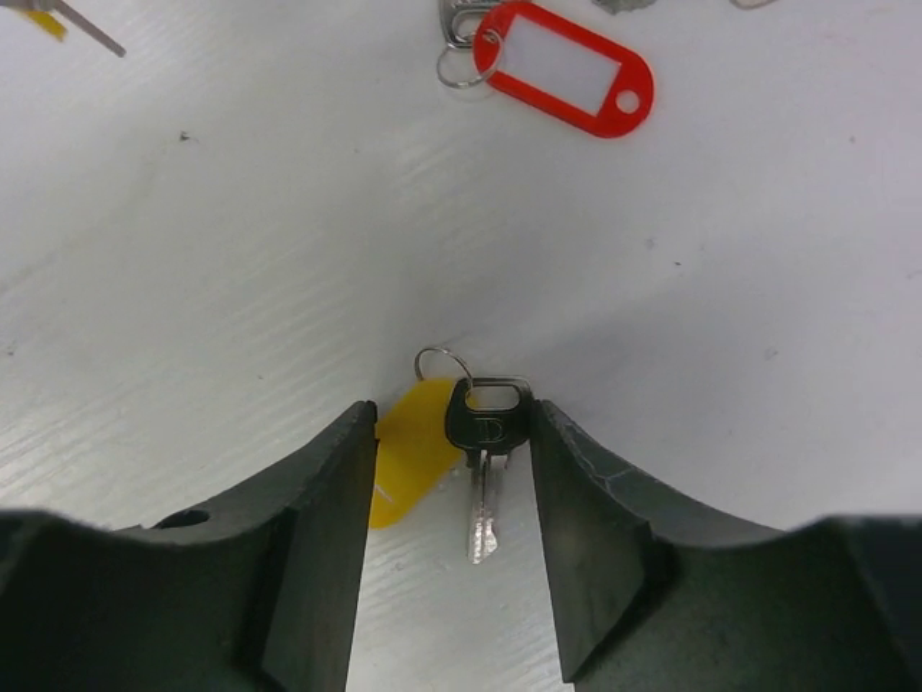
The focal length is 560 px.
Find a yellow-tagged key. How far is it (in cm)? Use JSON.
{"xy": [418, 454], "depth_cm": 15.0}
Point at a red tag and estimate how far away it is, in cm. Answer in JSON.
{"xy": [562, 68], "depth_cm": 14.3}
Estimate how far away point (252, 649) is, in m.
0.07
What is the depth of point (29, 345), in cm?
15.6
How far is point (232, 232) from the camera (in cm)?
15.1
